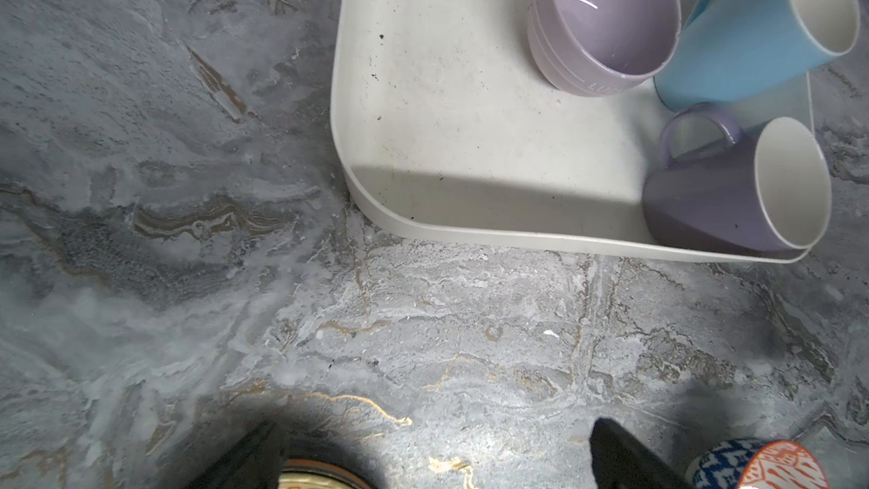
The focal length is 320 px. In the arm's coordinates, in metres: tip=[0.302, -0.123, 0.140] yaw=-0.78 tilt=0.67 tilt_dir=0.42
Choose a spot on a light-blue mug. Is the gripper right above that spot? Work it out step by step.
Light-blue mug: pixel (770, 31)
Spot straight below the gripper: (383, 366)
Error right in the image ≈ 0.249 m
Error up in the image ≈ 0.212 m
Image right, in the arm's axes = (cos(yaw), sin(yaw)) = (cos(-0.78), sin(-0.78)) = (0.711, -0.703)
Image up, in the arm's axes = (-sin(yaw), cos(yaw)) = (0.703, 0.711)
Move = error right × image right + error up × image up = 0.249 × (0.711, -0.703) + 0.212 × (0.703, 0.711) = (0.326, -0.024) m
Goal = tip + move = (0.302, -0.123) + (0.326, -0.024) = (0.628, -0.147) m
Length of the move = √(0.326² + (-0.024)²) = 0.327 m
Lined up (within 0.02 m)? 0.327 ≥ 0.02, so no
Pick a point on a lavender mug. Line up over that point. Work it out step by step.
Lavender mug: pixel (747, 197)
Spot straight below the gripper: (383, 366)
Error right in the image ≈ 0.229 m
Error up in the image ≈ 0.104 m
Image right, in the arm's axes = (cos(yaw), sin(yaw)) = (cos(-0.78), sin(-0.78)) = (0.711, -0.703)
Image up, in the arm's axes = (-sin(yaw), cos(yaw)) = (0.703, 0.711)
Move = error right × image right + error up × image up = 0.229 × (0.711, -0.703) + 0.104 × (0.703, 0.711) = (0.236, -0.087) m
Goal = tip + move = (0.302, -0.123) + (0.236, -0.087) = (0.538, -0.210) m
Length of the move = √(0.236² + (-0.087)²) = 0.252 m
Lined up before moving (within 0.02 m)? 0.252 ≥ 0.02, so no
